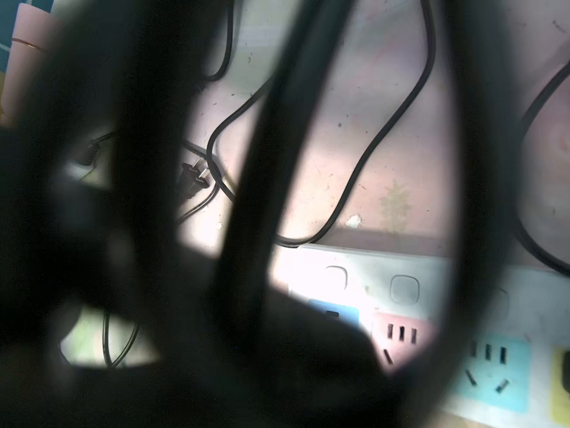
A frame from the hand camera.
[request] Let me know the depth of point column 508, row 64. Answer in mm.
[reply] Approx. 152 mm.
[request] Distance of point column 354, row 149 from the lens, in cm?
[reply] Approx. 18.8 cm.
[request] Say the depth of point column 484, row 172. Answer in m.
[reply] Approx. 0.152 m.
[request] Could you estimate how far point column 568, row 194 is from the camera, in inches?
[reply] Approx. 5.3 in.
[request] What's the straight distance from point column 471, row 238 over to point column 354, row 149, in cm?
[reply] Approx. 9.8 cm.
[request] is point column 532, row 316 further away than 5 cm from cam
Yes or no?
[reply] Yes.
